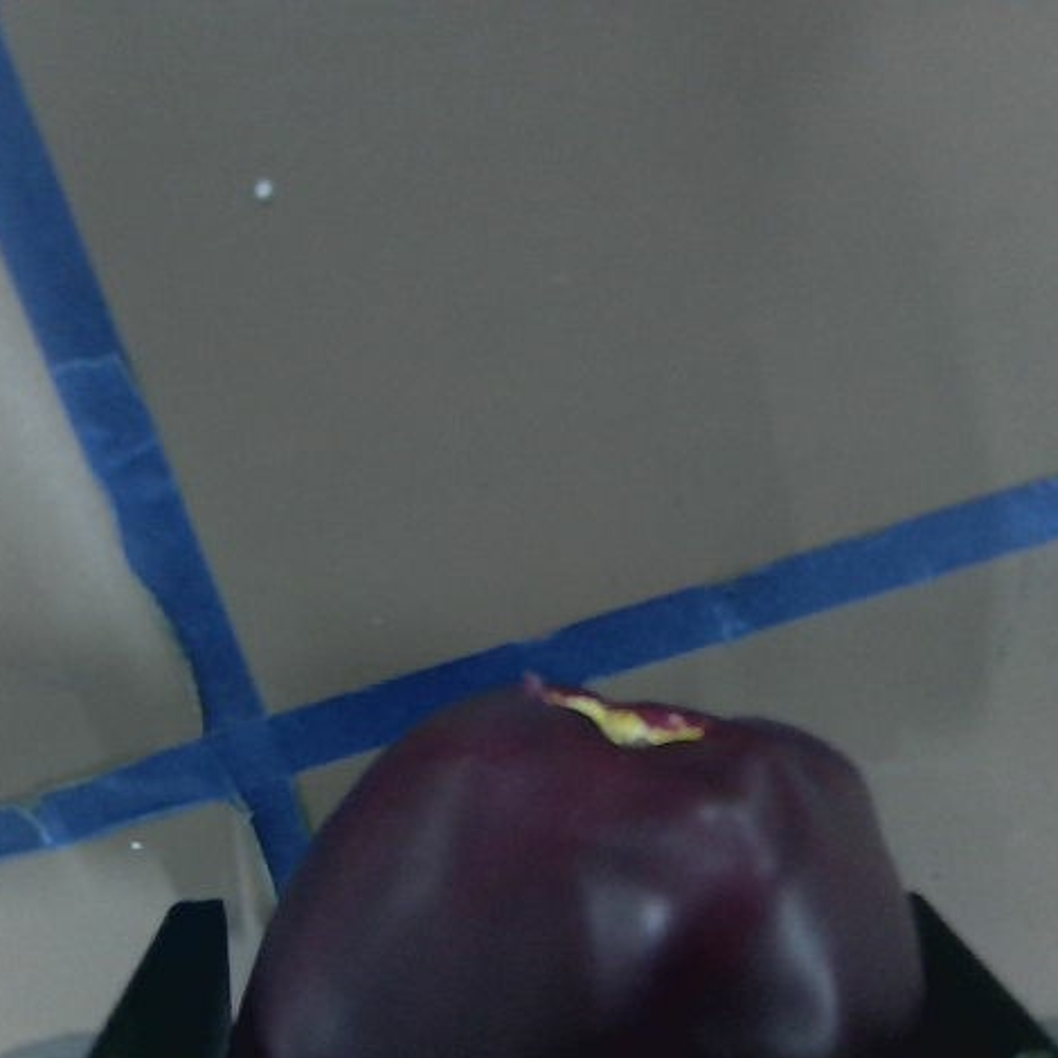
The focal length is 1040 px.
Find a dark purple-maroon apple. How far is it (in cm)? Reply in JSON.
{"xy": [570, 888], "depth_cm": 11.7}
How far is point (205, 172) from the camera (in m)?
0.125
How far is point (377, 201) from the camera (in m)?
0.128
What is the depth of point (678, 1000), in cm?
11.4
